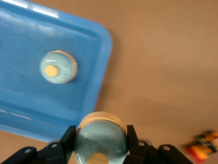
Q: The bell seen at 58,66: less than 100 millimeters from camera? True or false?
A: False
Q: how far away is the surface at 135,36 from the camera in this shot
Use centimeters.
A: 24.5 centimeters
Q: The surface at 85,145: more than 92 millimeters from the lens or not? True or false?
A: True
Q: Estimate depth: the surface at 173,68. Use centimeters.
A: 25.9 centimeters
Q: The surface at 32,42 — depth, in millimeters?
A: 255 millimeters
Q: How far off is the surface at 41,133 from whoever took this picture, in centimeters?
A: 28.9 centimeters
